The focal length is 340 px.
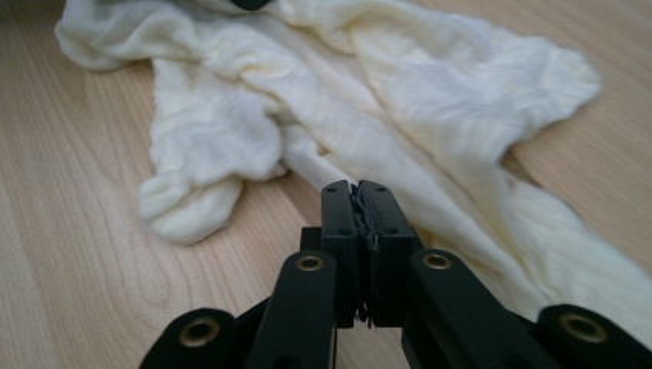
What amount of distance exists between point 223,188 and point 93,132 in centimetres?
7.1

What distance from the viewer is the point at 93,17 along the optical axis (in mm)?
139

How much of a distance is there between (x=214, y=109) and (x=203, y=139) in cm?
2.1

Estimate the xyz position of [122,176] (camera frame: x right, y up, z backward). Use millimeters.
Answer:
(-83, 3, -136)

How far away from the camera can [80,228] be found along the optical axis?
0.414ft

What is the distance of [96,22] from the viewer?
139 millimetres

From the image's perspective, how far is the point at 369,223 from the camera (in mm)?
83

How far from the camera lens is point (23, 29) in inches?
6.91

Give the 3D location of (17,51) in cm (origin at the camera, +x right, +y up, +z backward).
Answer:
(-15.6, 6.7, -16.9)

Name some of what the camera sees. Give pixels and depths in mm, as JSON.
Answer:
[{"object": "cloth", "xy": [369, 93], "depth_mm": 155}]

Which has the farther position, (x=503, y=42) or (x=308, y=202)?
(x=503, y=42)

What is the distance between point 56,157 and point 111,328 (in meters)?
0.079

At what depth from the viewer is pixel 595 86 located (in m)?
0.154

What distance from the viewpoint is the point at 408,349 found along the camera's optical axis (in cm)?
7.2

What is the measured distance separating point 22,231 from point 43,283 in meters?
0.025

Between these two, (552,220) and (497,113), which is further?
(497,113)

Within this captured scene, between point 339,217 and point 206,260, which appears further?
point 206,260

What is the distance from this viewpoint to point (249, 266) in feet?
0.391
